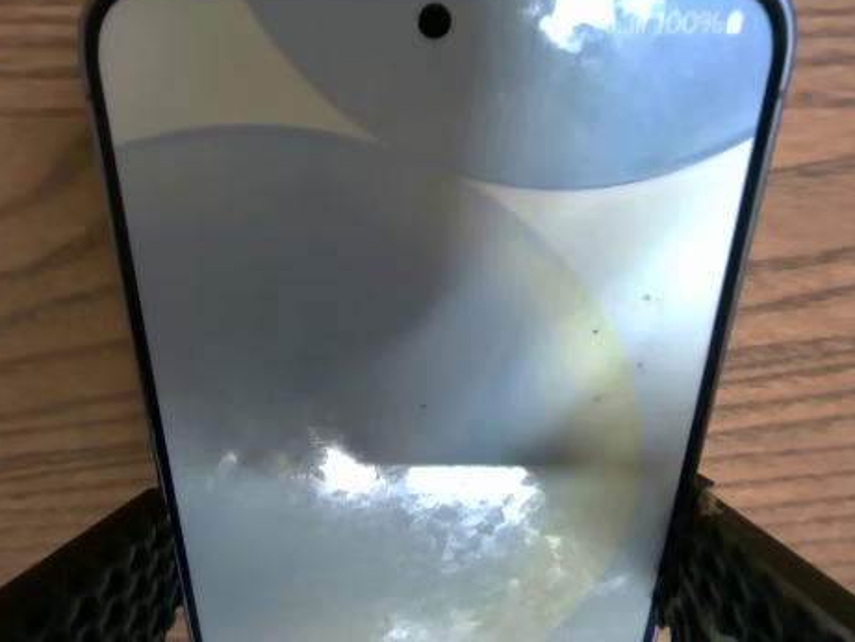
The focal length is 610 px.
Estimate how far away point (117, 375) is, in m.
0.131
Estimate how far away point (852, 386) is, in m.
0.130
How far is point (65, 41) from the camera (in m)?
0.106
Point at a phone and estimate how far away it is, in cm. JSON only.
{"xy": [436, 162], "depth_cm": 6.5}
